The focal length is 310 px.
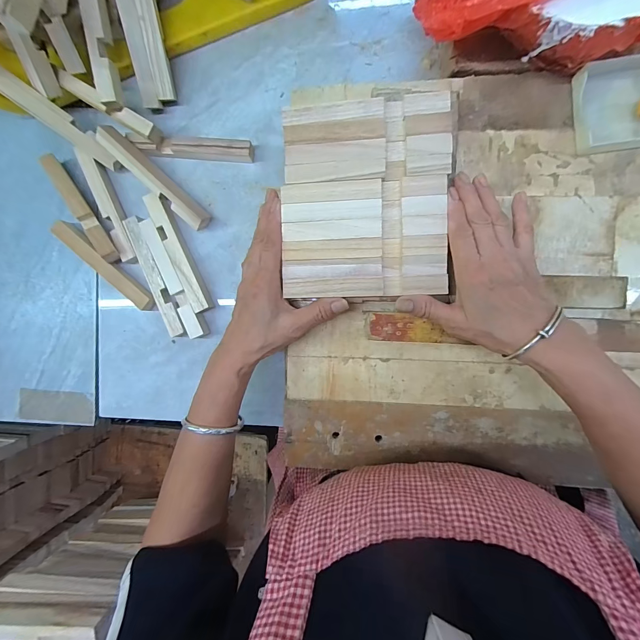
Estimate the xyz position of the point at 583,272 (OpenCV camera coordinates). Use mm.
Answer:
(253, -46, 301)

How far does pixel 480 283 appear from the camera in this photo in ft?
0.823

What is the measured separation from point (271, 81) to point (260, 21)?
70 millimetres

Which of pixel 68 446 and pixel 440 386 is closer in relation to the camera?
pixel 440 386

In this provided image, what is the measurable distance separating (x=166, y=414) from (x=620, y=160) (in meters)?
0.560

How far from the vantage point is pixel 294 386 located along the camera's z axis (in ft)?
1.106

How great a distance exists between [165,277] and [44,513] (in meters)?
0.466

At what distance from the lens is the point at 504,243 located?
26.6 cm

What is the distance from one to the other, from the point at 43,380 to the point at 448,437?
510 mm

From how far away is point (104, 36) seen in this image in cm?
32.6

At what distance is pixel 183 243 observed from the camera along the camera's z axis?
37.3 centimetres

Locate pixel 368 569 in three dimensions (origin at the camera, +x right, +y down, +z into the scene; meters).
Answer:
(0.030, 0.152, 0.190)

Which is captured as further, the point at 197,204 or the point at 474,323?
the point at 197,204

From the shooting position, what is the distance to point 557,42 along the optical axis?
0.253 m

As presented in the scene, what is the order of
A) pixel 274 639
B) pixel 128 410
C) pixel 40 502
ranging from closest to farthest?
pixel 274 639 → pixel 128 410 → pixel 40 502

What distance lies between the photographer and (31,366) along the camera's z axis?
1.334 ft

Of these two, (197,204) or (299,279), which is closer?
(299,279)

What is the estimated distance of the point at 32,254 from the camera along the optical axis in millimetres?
402

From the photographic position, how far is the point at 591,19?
0.238m

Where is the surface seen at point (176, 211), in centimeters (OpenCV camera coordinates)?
(-16.8, -12.6, 36.5)

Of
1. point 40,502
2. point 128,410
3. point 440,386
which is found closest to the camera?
point 440,386

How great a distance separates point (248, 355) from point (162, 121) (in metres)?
0.313

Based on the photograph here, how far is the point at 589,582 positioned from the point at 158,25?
1.933 ft
